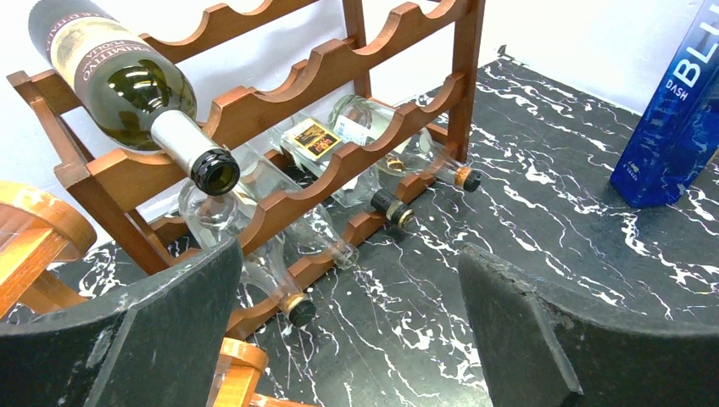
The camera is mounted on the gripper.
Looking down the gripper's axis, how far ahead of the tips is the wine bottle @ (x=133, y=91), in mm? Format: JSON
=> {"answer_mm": 144}
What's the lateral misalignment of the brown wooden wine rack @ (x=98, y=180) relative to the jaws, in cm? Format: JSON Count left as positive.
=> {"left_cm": 15.6}
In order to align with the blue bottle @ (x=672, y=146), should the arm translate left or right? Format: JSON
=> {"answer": "right"}
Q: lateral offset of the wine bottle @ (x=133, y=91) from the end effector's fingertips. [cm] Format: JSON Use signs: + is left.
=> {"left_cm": 15.2}
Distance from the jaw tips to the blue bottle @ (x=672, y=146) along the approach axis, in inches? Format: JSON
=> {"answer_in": 9.0}
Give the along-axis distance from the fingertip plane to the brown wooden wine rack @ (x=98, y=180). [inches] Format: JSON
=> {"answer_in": 3.0}
